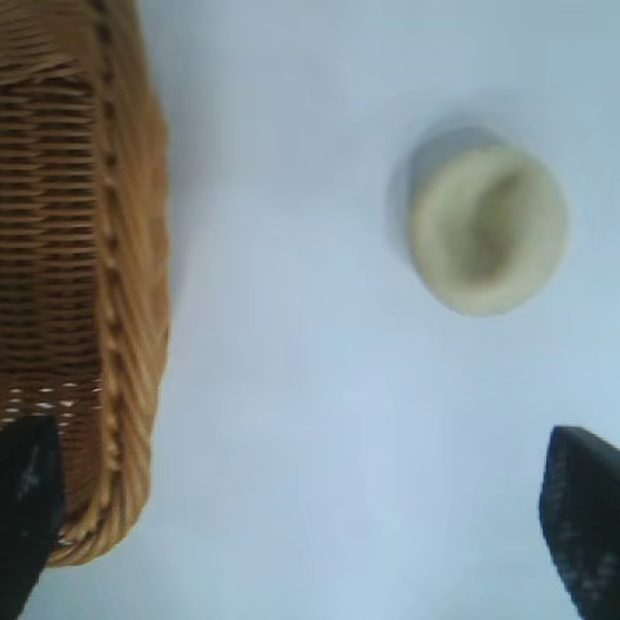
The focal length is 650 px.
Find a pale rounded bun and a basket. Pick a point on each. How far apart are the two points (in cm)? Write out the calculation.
Pale rounded bun: at (488, 220), depth ≈ 23.3 cm
Basket: at (27, 304), depth ≈ 27.3 cm
Offset in the image plane ≈ 18.4 cm
Depth offset = 27.3 − 23.3 = 4.0 cm
Total distance = √(offset in the image plane² + depth offset²) = √(18.4² + 4.0²) = 18.8 cm
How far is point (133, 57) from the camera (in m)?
0.172
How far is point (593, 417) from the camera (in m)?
0.266
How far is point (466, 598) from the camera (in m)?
0.287
